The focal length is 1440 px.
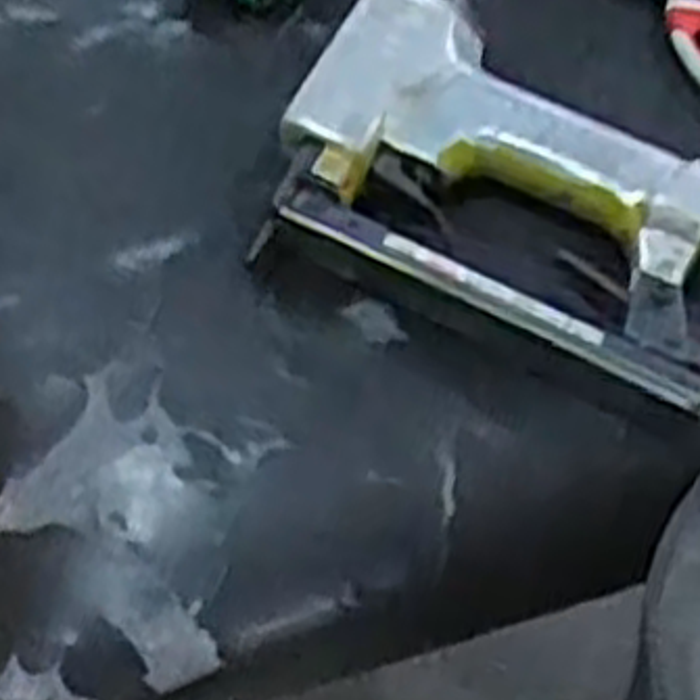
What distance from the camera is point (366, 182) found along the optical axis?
0.570 metres

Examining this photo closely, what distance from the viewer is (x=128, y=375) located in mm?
537

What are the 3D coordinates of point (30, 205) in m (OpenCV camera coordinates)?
(-0.130, -0.058, 0.585)

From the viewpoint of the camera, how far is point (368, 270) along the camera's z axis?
55.3cm

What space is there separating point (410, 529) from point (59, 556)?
0.128 m

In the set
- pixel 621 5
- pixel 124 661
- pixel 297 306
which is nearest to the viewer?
pixel 124 661

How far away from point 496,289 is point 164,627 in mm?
174

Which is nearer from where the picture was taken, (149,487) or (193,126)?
(149,487)

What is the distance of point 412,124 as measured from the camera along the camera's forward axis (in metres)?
0.563

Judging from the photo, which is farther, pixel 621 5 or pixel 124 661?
pixel 621 5

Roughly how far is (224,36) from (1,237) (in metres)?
0.130

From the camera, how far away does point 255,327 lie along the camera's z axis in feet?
1.803

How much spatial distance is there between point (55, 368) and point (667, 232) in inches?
9.31

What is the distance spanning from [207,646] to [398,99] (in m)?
0.221

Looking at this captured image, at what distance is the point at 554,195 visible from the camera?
0.562 metres

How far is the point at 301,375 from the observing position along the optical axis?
0.539m

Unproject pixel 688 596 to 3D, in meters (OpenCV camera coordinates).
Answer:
(0.108, 0.079, 0.458)

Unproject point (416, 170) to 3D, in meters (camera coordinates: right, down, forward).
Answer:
(0.026, -0.069, 0.564)

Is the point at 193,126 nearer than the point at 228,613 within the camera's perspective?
No

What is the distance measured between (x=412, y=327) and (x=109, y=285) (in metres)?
0.120

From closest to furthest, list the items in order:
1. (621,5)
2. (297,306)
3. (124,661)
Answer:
(124,661) < (297,306) < (621,5)

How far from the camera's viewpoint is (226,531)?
1.689 feet

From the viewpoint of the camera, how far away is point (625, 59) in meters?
0.609
